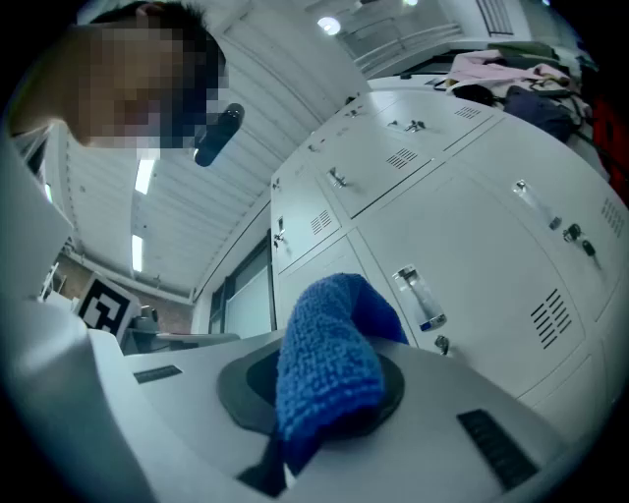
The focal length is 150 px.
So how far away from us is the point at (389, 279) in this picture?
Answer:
25.7cm, roughly.
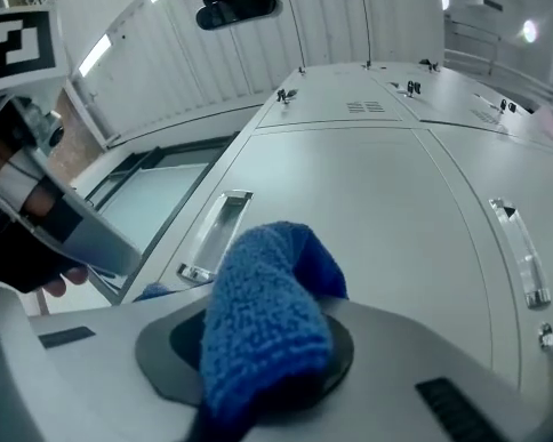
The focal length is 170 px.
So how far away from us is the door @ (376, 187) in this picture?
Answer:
15.9cm, roughly.
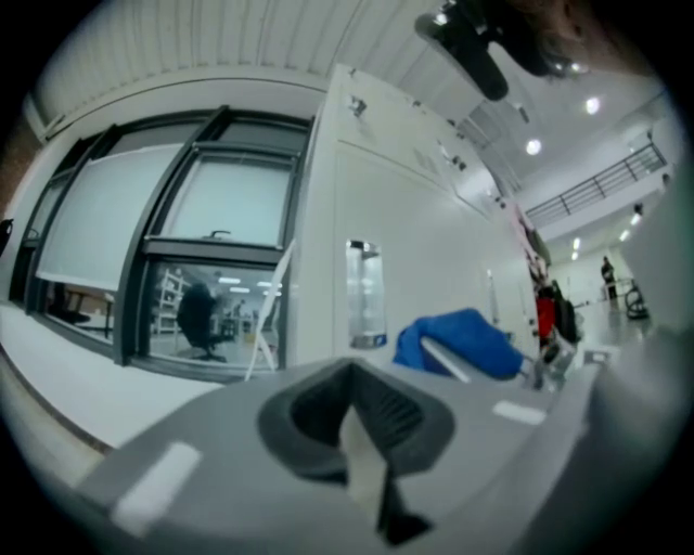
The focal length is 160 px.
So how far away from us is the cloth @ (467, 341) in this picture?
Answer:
11.1cm, roughly.
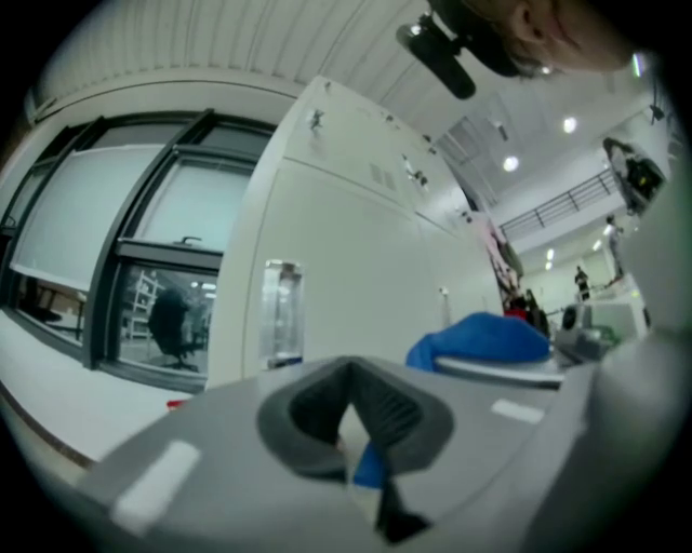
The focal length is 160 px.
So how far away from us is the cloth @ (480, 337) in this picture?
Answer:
8.8cm, roughly.
